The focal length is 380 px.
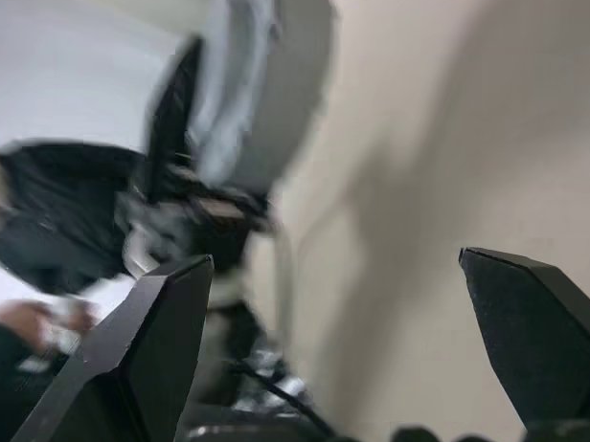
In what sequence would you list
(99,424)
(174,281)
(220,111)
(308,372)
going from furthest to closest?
(308,372) → (220,111) → (174,281) → (99,424)

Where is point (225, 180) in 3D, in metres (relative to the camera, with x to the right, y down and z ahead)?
(-0.027, -0.016, 0.146)

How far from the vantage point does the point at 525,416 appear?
7.3cm

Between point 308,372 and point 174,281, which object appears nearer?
point 174,281

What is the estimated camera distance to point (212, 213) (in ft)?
0.565

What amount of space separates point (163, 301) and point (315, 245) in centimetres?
23.7

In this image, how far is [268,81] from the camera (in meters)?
0.124

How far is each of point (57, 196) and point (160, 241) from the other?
3.071 feet

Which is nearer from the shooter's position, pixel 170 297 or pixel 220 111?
pixel 170 297

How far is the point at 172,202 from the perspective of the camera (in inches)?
6.83

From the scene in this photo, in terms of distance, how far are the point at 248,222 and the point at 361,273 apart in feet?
0.285

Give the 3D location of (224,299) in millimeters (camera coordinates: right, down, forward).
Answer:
(-39, 44, 209)

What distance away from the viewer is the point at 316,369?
0.259 m

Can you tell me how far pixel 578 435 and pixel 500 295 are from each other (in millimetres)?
40

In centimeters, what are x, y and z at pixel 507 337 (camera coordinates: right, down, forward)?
(4.6, 2.5, 8.1)

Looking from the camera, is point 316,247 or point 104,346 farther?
point 316,247

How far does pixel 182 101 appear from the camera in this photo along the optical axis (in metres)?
0.152

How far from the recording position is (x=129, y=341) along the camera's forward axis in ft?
0.197

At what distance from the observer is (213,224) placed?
0.562ft

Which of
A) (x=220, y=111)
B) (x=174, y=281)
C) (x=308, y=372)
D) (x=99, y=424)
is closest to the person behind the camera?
(x=99, y=424)

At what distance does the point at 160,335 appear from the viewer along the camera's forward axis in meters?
0.066
